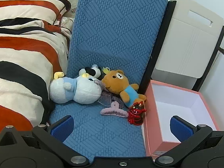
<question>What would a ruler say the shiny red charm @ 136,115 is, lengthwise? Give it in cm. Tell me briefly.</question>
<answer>Probably 12.1 cm.</answer>
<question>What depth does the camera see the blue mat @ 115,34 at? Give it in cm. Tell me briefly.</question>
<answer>57.6 cm, roughly.</answer>
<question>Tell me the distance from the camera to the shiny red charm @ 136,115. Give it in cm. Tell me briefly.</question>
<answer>57.1 cm, roughly.</answer>
